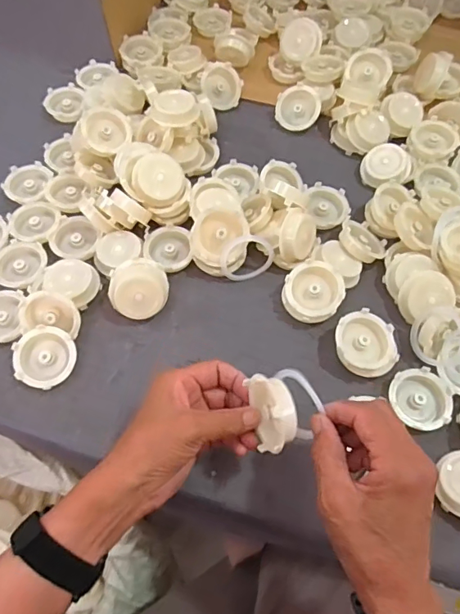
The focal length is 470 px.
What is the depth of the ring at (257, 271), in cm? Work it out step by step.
Edge pixels: (220, 258), (273, 258)
Real span ≈ 5.7 cm
Apparent span = 273 - 220 = 53 px
Distance = focal length * real span / apparent span = 470 * 5.7 / 53 = 50.5 cm
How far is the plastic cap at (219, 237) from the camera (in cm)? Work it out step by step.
Edge pixels: (219, 206), (219, 277)
Real span ≈ 7.5 cm
Apparent span = 277 - 206 = 71 px
Distance = focal length * real span / apparent span = 470 * 7.5 / 71 = 49.6 cm
